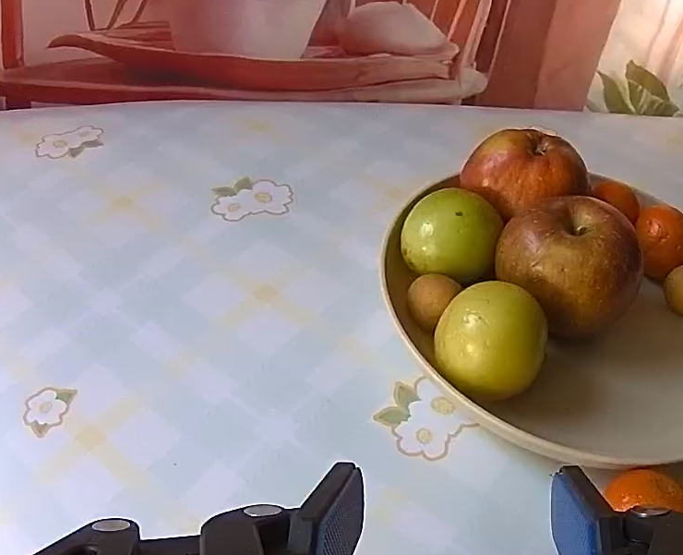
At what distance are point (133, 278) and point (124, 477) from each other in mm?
110

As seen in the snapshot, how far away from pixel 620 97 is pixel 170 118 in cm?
44.1

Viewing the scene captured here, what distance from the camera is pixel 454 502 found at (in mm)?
252

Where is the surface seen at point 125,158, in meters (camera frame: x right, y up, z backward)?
(-0.132, 0.072, -0.401)

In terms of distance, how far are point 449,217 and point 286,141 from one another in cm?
15.7

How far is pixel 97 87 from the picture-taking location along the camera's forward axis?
1.820ft

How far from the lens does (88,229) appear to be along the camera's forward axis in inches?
13.87

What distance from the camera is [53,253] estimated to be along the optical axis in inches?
13.27

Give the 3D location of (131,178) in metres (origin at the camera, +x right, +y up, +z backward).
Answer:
(-0.123, 0.057, -0.386)

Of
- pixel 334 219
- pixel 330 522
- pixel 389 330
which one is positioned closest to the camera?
pixel 330 522

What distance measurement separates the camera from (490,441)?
0.273 metres

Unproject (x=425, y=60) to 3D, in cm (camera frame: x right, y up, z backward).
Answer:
(6.8, 18.7, -57.2)

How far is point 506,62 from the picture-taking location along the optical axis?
59.1 cm

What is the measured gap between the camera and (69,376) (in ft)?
0.928

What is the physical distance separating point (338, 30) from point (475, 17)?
0.117 m

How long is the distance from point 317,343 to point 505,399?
0.088m

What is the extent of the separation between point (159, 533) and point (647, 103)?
0.616 m

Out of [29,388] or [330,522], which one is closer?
[330,522]

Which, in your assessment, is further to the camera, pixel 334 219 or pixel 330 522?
pixel 334 219

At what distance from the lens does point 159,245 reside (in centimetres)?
34.7

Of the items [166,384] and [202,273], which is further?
[202,273]

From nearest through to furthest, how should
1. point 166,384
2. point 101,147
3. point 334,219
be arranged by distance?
point 166,384
point 334,219
point 101,147

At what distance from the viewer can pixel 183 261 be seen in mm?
340
